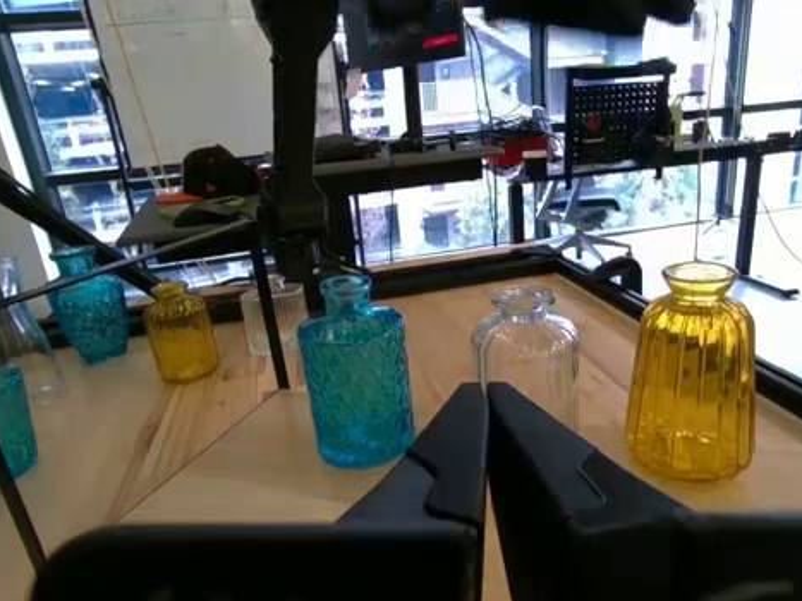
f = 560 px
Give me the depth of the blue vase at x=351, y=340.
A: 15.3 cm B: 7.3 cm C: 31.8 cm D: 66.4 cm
C

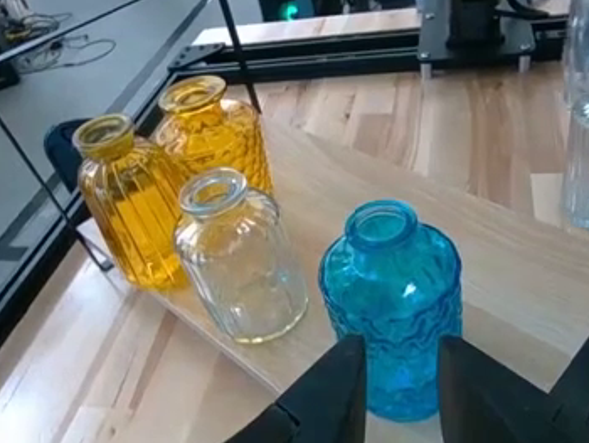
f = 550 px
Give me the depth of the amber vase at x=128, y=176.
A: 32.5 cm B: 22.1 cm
A

